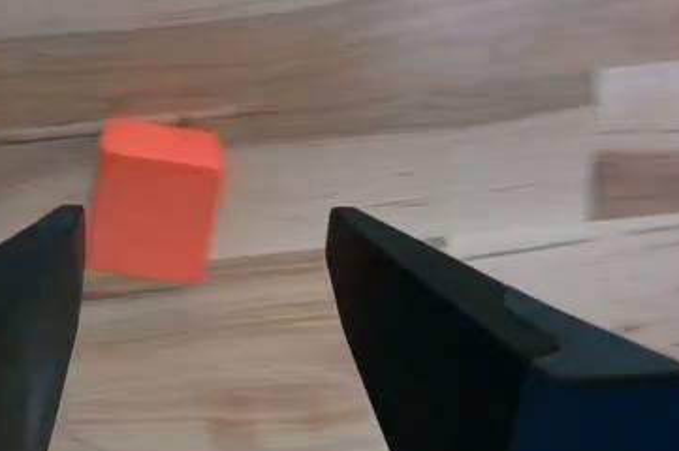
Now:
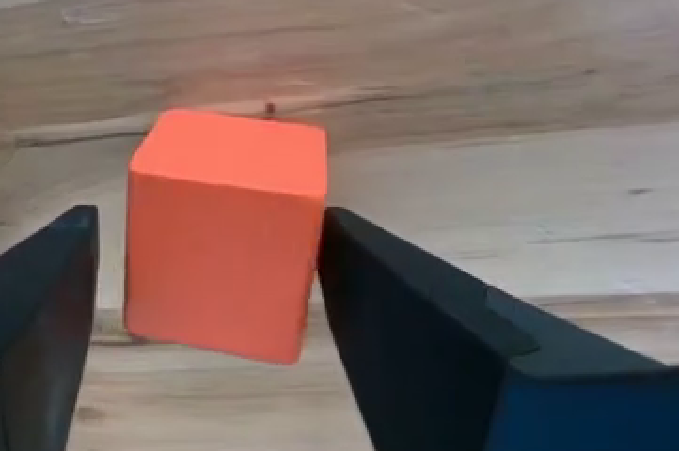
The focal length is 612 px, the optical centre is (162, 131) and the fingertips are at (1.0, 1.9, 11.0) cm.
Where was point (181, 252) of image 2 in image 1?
[137, 208]
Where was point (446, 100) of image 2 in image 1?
[292, 116]
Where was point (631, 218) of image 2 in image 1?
[400, 191]
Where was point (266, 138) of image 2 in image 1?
[183, 137]
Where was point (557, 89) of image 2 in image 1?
[357, 110]
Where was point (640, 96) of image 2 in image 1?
[404, 116]
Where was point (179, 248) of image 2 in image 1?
[136, 205]
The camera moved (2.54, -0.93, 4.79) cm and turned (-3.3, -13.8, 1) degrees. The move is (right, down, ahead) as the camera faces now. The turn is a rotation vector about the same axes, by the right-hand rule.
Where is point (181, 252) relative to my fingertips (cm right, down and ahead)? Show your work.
Same point in image 1: (137, 208)
Lens distortion: small
With the camera's turn undone = (137, 208) rotated by (3.3, 13.8, -1) degrees = (287, 173)
Shift in x = 287 - 181 = 106 px
Pixels from centre = 287 - 162 = 125 px
Depth = (focal length * move right - pixels from centre * move ahead) / shift = (612 * 2.54 - 125 * 4.79) / 106 = (1554.48 - 598.75) / 106 = 955.73 / 106 = 9.0 cm
Right of the camera = (x - centre x) * depth / focal length = (181 - 162) * 9.0 / 612 = 0.3 cm
Down from the camera = (y - centre y) * depth / focal length = (252 - 131) * 9.0 / 612 = 1.8 cm
Offset = (right, down, depth) - fingertips = (0.3, 1.8, 9.0) - (1.0, 1.9, 11.0) = (-0.7, -0.1, -2.0) cm
Would closing now pinch that exact spot? yes
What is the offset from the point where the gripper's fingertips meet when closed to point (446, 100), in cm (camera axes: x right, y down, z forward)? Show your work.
Same point in image 1: (292, 116)
Lens distortion: small
With the camera's turn undone = (292, 116) rotated by (3.3, 13.8, -1) degrees = (458, 74)
Shift in y = 74 - 100 = -26 px
Pixels from centre = 74 - 131 = -57 px
Depth = (focal length * move down - pixels from centre * move ahead) / shift = (612 * (-0.93) - (-57) * 4.79) / (-26) = (-569.16 - (-273.03)) / (-26) = -296.13 / (-26) = 11.4 cm
Right of the camera = (x - centre x) * depth / focal length = (446 - 162) * 11.4 / 612 = 5.3 cm
Down from the camera = (y - centre y) * depth / focal length = (100 - 131) * 11.4 / 612 = -0.6 cm
Offset = (right, down, depth) - fingertips = (5.3, -0.6, 11.4) - (1.0, 1.9, 11.0) = (4.3, -2.5, 0.4) cm
Would closing now pinch that exact spot? no
